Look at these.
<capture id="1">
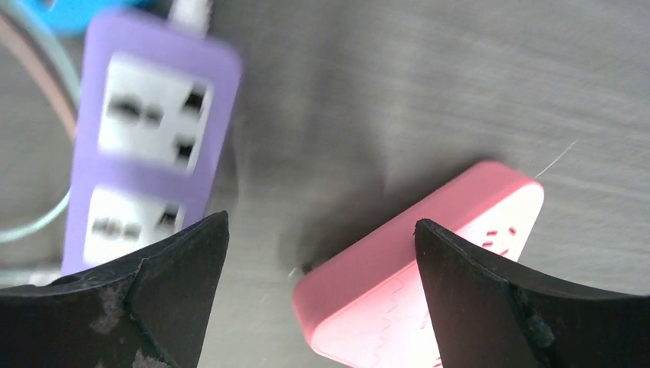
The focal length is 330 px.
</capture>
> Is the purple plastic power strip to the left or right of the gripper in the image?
left
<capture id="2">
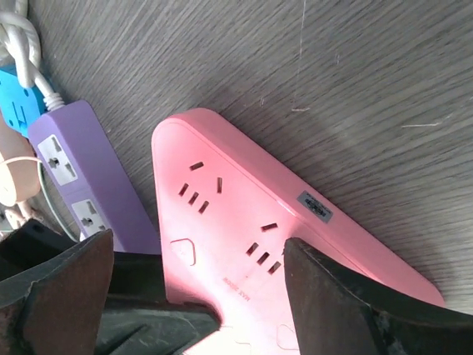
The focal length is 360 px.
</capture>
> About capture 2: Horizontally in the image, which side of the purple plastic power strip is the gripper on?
right
